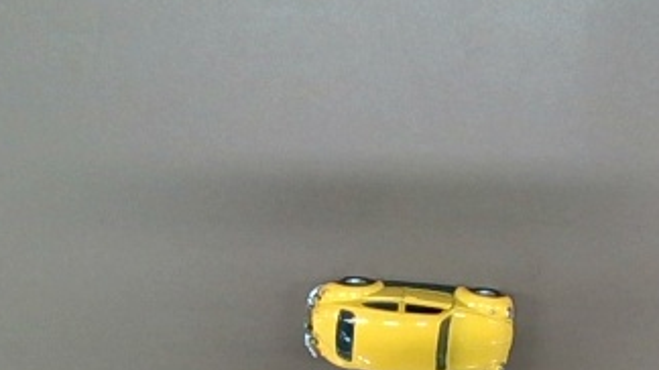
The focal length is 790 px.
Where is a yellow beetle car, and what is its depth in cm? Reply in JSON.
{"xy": [389, 328], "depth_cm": 39.0}
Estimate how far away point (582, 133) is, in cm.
40.6
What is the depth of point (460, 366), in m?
0.41
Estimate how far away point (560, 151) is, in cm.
40.8
